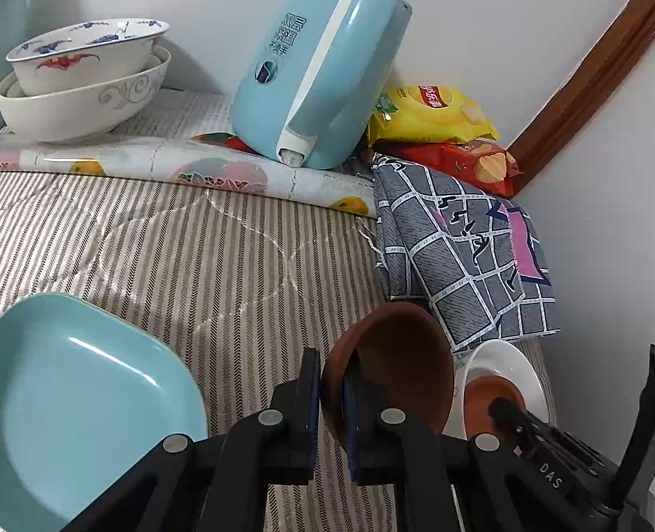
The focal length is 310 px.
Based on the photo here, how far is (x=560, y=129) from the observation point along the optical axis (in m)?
0.401

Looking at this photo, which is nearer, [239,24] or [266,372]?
[266,372]

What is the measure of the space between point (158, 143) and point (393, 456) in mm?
279

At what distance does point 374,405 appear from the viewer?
0.267ft

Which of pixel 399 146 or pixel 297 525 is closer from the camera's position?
pixel 297 525

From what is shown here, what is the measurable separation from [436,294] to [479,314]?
1.51 inches

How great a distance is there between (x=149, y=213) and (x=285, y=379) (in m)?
0.165

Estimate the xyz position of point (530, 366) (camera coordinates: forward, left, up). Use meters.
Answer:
(0.215, -0.179, -0.087)

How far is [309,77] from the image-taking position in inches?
8.53

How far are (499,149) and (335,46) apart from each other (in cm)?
26.2

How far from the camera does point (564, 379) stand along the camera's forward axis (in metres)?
0.383

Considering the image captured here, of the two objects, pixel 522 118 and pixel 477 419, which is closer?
pixel 477 419

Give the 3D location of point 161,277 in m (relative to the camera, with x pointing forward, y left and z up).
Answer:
(0.191, 0.116, -0.007)

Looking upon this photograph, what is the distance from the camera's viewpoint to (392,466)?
0.199ft

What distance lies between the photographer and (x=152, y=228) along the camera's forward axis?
0.207 metres

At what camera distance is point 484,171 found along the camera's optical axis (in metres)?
0.311

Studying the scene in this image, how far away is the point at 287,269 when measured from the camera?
242 millimetres

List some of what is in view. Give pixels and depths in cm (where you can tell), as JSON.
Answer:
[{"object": "light blue plate", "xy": [65, 412]}, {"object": "light blue kettle", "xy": [319, 68]}, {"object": "brown bowl", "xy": [396, 362], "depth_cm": 13.6}]
